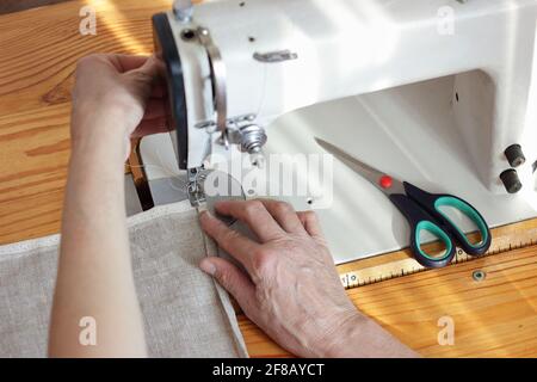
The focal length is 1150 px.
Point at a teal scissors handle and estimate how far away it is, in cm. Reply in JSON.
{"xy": [446, 222], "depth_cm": 115.5}
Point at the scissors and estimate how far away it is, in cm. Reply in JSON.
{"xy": [423, 211], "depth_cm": 116.9}
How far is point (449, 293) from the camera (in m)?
1.127
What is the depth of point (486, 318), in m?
1.106
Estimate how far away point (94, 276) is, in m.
0.933
